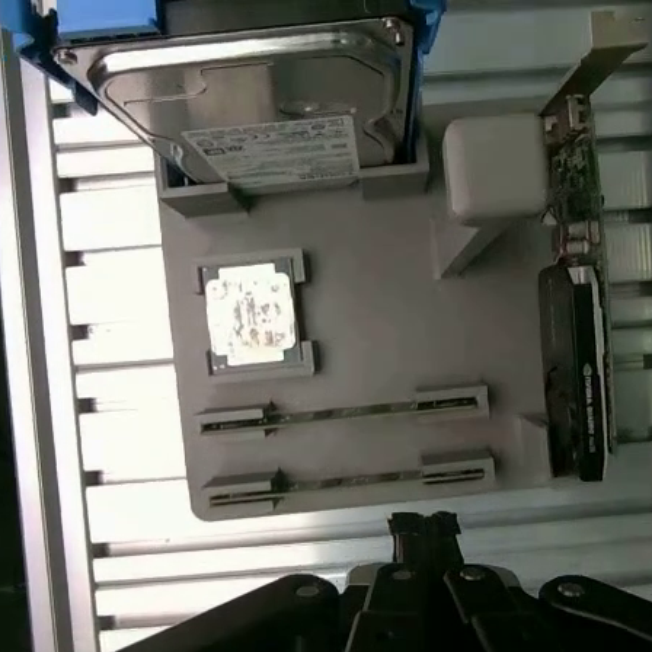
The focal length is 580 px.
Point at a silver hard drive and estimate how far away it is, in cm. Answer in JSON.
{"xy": [288, 108], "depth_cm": 19.4}
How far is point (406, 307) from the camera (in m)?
0.301
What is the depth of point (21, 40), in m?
0.149
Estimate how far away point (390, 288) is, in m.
0.300
